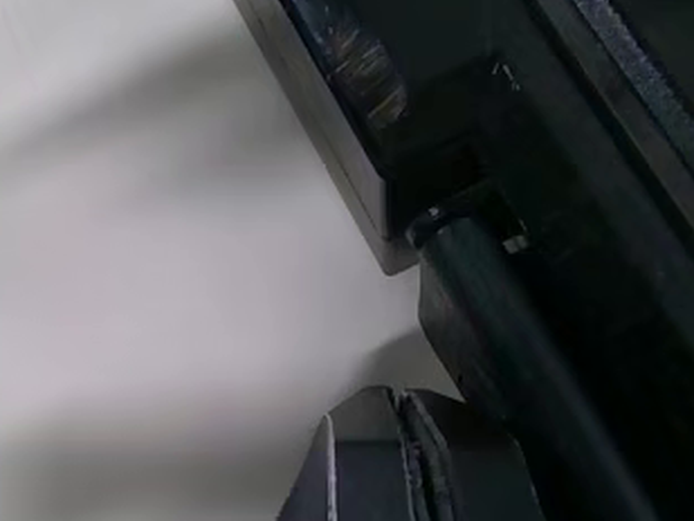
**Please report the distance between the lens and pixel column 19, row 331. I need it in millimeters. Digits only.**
111

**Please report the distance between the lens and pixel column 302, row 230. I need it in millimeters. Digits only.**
112

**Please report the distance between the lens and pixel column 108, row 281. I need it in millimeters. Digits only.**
113

